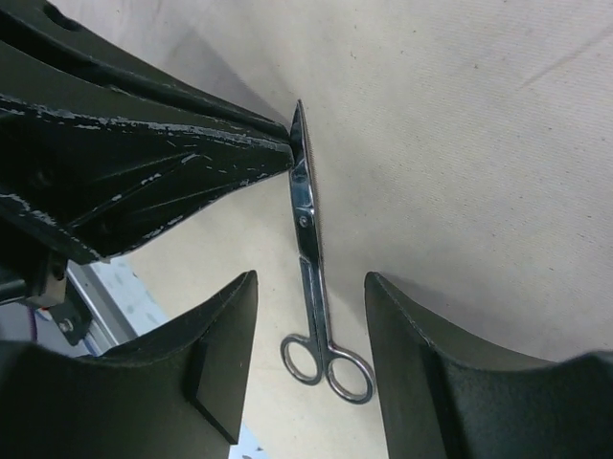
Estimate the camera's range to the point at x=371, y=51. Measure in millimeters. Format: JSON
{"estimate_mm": 122}
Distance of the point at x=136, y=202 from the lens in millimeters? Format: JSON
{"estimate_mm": 135}
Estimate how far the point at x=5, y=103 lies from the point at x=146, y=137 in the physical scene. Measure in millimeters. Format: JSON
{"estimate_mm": 33}
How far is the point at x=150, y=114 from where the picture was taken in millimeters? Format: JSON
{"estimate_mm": 109}
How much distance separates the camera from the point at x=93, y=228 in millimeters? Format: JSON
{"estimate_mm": 129}
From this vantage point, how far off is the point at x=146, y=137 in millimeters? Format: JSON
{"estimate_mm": 110}
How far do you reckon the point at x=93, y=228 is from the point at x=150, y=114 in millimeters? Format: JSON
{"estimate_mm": 48}
